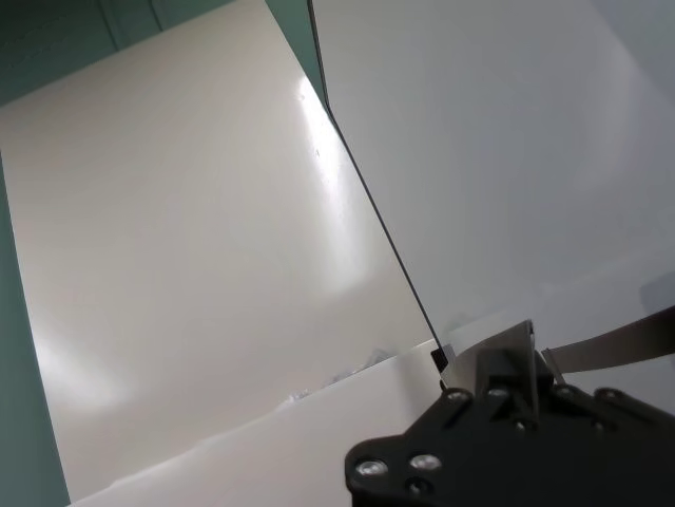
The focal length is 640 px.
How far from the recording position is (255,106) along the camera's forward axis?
1573 millimetres

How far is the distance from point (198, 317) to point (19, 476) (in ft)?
1.755

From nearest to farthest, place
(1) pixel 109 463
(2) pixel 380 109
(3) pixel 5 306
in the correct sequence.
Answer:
(2) pixel 380 109
(1) pixel 109 463
(3) pixel 5 306

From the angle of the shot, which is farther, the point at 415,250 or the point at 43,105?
the point at 43,105

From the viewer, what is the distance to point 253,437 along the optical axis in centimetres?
107.8

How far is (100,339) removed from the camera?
1.391 metres

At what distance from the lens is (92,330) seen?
140.5cm

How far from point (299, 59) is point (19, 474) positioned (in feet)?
3.873

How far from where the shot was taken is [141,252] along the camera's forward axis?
1.462m

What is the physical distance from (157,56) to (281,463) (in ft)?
3.795

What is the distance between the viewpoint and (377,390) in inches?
41.44

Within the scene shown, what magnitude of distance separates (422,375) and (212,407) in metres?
0.469

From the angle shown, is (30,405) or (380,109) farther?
(30,405)

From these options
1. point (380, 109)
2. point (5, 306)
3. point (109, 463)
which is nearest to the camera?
point (380, 109)

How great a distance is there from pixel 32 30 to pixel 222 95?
2.213 feet

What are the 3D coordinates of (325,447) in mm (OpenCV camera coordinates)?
(-35, 300, 1038)

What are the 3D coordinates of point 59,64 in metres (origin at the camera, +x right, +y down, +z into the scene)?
(-0.791, -0.542, 1.775)

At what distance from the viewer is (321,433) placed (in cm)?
104.9

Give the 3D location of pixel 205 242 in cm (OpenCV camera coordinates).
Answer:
(-32.0, -4.4, 144.3)

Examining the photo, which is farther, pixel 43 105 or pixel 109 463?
pixel 43 105

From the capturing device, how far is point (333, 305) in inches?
51.96

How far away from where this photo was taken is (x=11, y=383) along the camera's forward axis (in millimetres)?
1487

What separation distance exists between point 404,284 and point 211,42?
2.835ft
